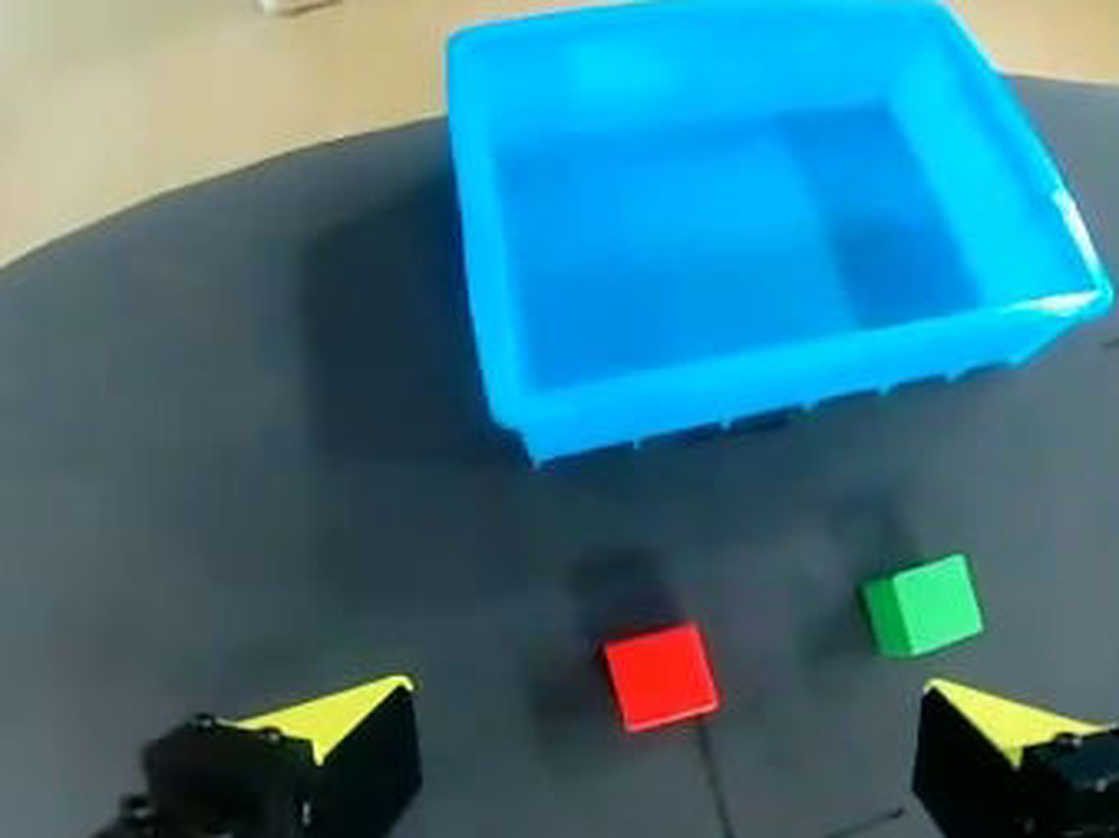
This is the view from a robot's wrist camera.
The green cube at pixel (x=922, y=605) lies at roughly 0.223 metres from the camera.
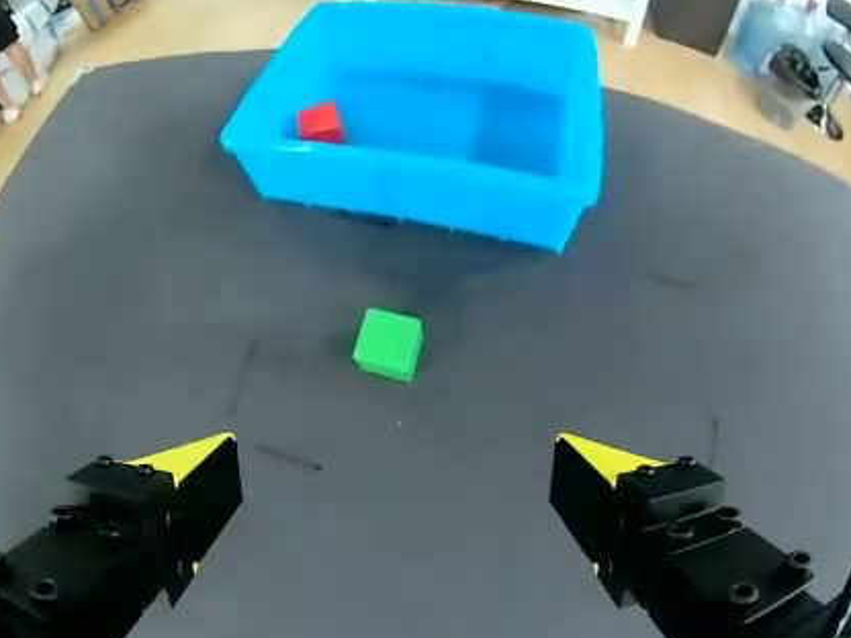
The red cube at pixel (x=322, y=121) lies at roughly 0.290 metres from the camera.
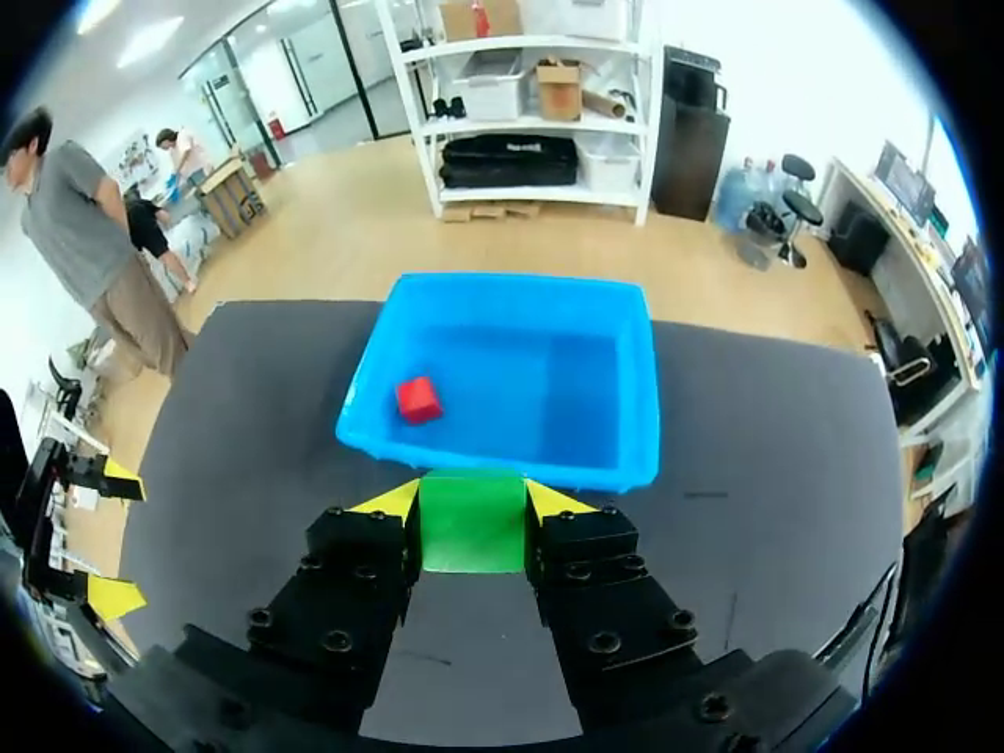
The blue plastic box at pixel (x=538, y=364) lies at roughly 0.313 metres from the camera.
